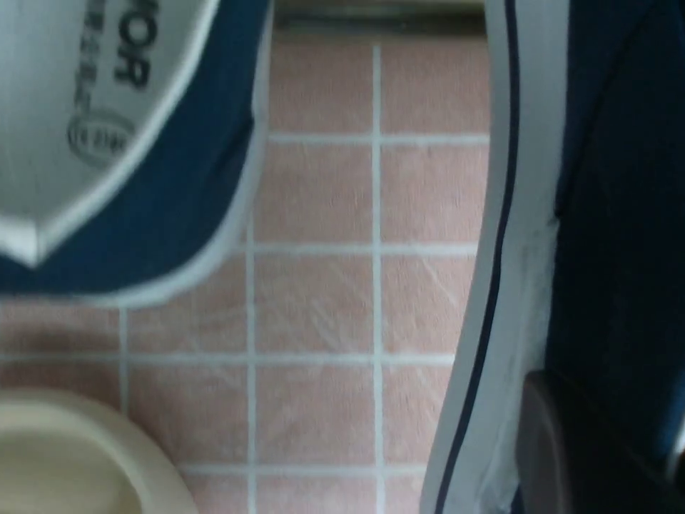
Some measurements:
Of the spot at 252,20 and the spot at 397,417, the one nearer the lens is the spot at 252,20.
As far as I can tell, the spot at 228,336 is 247 mm from the camera.
Between the spot at 571,467 and the spot at 264,244, the more distant from the lens is the spot at 264,244.
The range from the camera to the spot at 345,166 is 250 mm.
The distance of the spot at 87,257 from the spot at 228,336 is about 148 mm.
In this image, the depth of the spot at 87,257 is roughly 103 mm.
